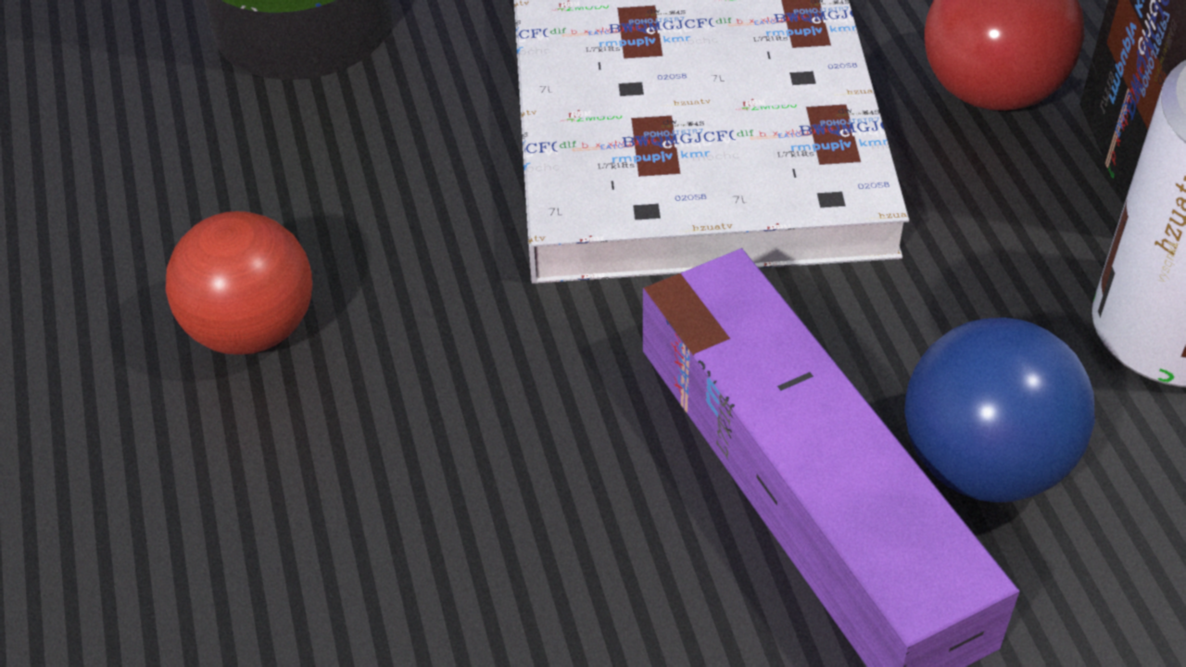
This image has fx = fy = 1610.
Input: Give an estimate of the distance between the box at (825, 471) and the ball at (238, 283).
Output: 23.1 centimeters
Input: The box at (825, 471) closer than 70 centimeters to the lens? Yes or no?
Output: yes
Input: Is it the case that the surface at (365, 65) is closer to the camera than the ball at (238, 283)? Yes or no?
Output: no
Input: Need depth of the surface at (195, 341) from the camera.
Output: 65.7 centimeters
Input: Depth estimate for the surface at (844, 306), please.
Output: 66.1 centimeters
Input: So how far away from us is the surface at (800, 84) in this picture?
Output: 71.6 centimeters
